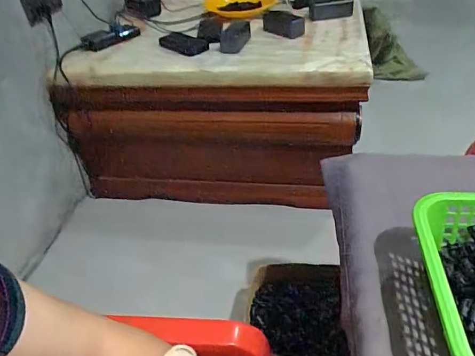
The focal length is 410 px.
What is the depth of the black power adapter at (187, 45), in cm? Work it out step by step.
Edges: (160, 37), (206, 50)
Physical size ≈ 14.2 cm
Size in the image = √((206 − 160)² + (50 − 37)²) = 48 px
Depth = focal length × physical size / size in the image = 410 × 14.2 / 48 = 121.3 cm
